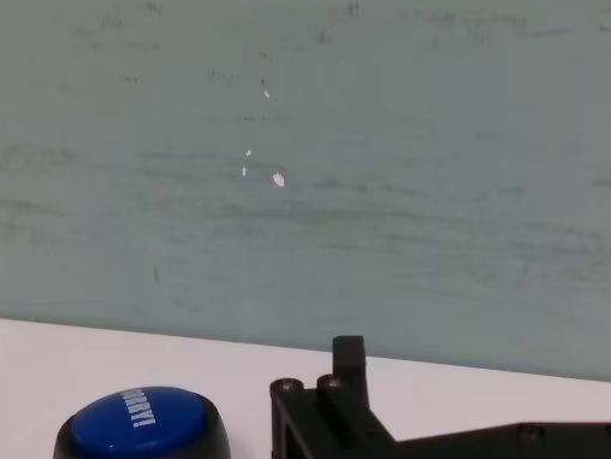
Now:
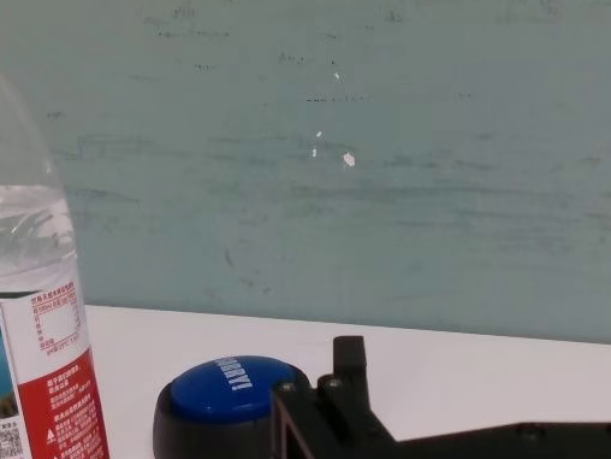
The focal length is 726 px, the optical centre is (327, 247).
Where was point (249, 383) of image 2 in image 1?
[152, 419]
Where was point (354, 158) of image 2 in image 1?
[283, 178]
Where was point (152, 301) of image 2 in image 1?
[76, 318]
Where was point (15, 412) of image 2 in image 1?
out of view
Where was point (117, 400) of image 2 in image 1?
[24, 428]
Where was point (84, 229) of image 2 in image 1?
[7, 241]
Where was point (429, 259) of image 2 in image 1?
[358, 283]
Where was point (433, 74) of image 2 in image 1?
[362, 97]
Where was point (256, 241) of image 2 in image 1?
[184, 259]
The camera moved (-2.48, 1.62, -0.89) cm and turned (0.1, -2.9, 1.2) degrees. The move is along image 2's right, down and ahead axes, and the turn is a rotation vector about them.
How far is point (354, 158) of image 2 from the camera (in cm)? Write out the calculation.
Same point in image 1: (283, 178)
Lens distortion: small
Without the rotation = (283, 178) rotated by (-0.1, 2.9, -1.2) degrees = (318, 180)
Disparity in x = 318 - 354 = -36 px
Pixels from centre = 318 - 327 = -9 px
Depth = (focal length * move right - pixels from centre * move ahead) / disparity = (726 * (-2.48) - (-9) * (-0.89)) / (-36) = (-1800.48 - 8.01) / (-36) = -1808.49 / (-36) = 50.2 cm
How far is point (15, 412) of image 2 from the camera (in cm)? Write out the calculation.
Same point in image 1: out of view, so can't triangulate
Estimated depth ≈ 25.3 cm
